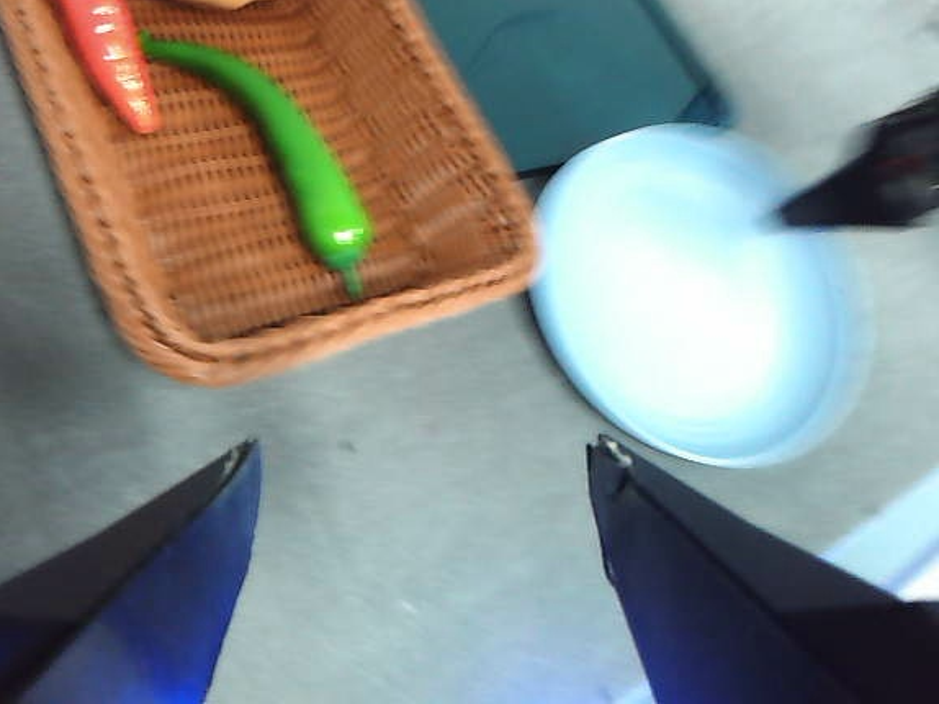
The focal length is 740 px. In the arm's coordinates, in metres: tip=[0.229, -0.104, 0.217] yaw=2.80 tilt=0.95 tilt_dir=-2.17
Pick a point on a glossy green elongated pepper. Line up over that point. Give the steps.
Glossy green elongated pepper: at (287, 156)
Where the gripper would land: (254, 650)
Offset right in the picture ≈ -0.016 m (measured parallel to the ground, though from here the point appears right of the landing spot)
Offset up in the picture ≈ 0.209 m
Picture right, in the arm's axes = (cos(yaw), sin(yaw)) = (cos(2.80), sin(2.80)) = (-0.942, 0.335)
Picture up, in the arm's axes = (-sin(yaw), cos(yaw)) = (-0.335, -0.942)
Move = offset right × picture right + offset up × picture up = -0.016 × (-0.942, 0.335) + 0.209 × (-0.335, -0.942) = (-0.055, -0.202) m
New position = tip + move = (0.229, -0.104) + (-0.055, -0.202) = (0.174, -0.306) m
Distance to move = √((-0.055)² + (-0.202)²) = 0.209 m
Lined up before moving (within 0.02 m)? 0.209 ≥ 0.02, so no
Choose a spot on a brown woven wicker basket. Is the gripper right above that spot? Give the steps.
Brown woven wicker basket: at (244, 303)
Where the gripper would land: (254, 650)
Offset right in the picture ≈ -0.024 m
Offset up in the picture ≈ 0.141 m
Picture right, in the arm's axes = (cos(yaw), sin(yaw)) = (cos(2.80), sin(2.80)) = (-0.942, 0.335)
Picture up, in the arm's axes = (-sin(yaw), cos(yaw)) = (-0.335, -0.942)
Move = offset right × picture right + offset up × picture up = -0.024 × (-0.942, 0.335) + 0.141 × (-0.335, -0.942) = (-0.025, -0.141) m
New position = tip + move = (0.229, -0.104) + (-0.025, -0.141) = (0.204, -0.245) m
Distance to move = √((-0.025)² + (-0.141)²) = 0.143 m
Lined up (within 0.02 m)? 0.143 ≥ 0.02, so no
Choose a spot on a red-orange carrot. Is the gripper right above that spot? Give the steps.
Red-orange carrot: at (90, 9)
Where the gripper would land: (254, 650)
Offset right in the picture ≈ -0.110 m
Offset up in the picture ≈ 0.249 m
Picture right, in the arm's axes = (cos(yaw), sin(yaw)) = (cos(2.80), sin(2.80)) = (-0.942, 0.335)
Picture up, in the arm's axes = (-sin(yaw), cos(yaw)) = (-0.335, -0.942)
Move = offset right × picture right + offset up × picture up = -0.110 × (-0.942, 0.335) + 0.249 × (-0.335, -0.942) = (0.020, -0.271) m
New position = tip + move = (0.229, -0.104) + (0.020, -0.271) = (0.249, -0.375) m
Distance to move = √(0.020² + (-0.271)²) = 0.272 m
Lined up (within 0.02 m)? 0.272 ≥ 0.02, so no
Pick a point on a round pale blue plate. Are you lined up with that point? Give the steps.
Round pale blue plate: at (694, 303)
Where the gripper would land: (254, 650)
Offset right in the picture ≈ 0.244 m
Offset up in the picture ≈ 0.203 m
Picture right, in the arm's axes = (cos(yaw), sin(yaw)) = (cos(2.80), sin(2.80)) = (-0.942, 0.335)
Picture up, in the arm's axes = (-sin(yaw), cos(yaw)) = (-0.335, -0.942)
Move = offset right × picture right + offset up × picture up = 0.244 × (-0.942, 0.335) + 0.203 × (-0.335, -0.942) = (-0.298, -0.109) m
New position = tip + move = (0.229, -0.104) + (-0.298, -0.109) = (-0.069, -0.213) m
Distance to move = √((-0.298)² + (-0.109)²) = 0.317 m
Lined up (within 0.02 m)? 0.317 ≥ 0.02, so no
